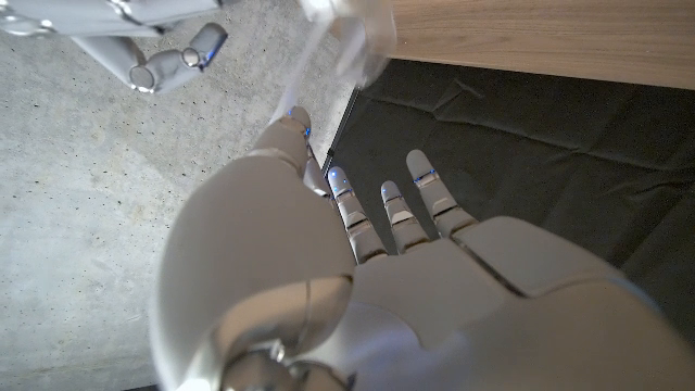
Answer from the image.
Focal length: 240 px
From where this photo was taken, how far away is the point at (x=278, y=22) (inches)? 28.4 inches.
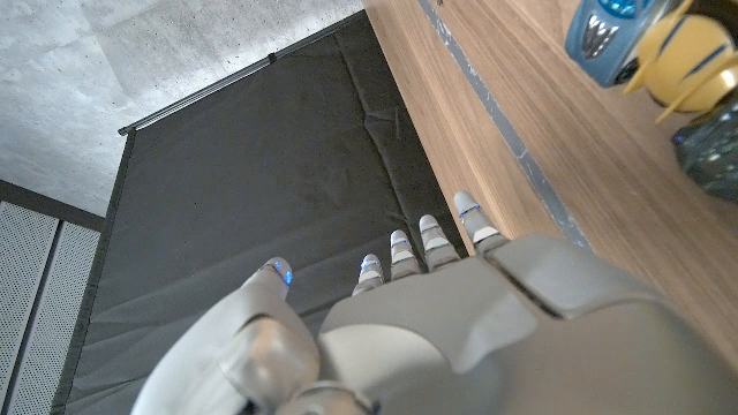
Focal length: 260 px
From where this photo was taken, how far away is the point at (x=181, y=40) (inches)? 31.4 inches.
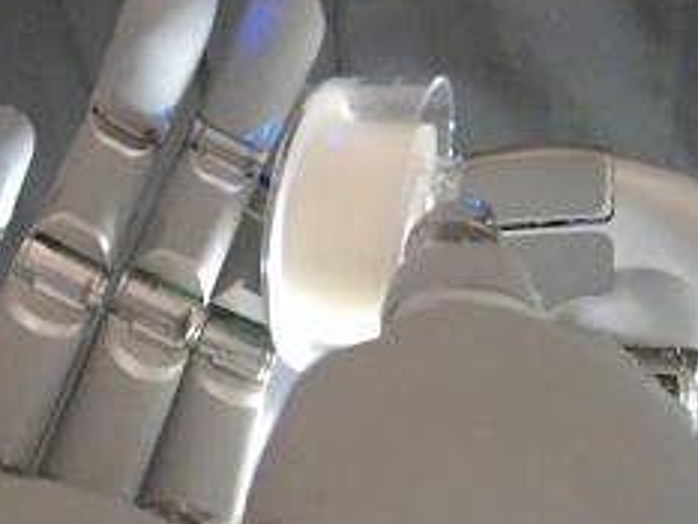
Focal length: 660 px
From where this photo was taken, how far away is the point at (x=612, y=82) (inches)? 27.6 inches.
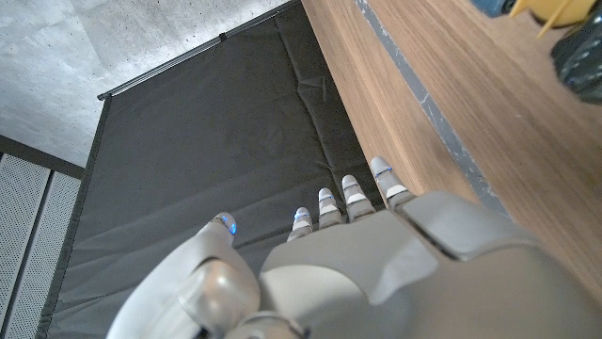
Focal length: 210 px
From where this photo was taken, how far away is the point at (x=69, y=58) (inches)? 32.7 inches.
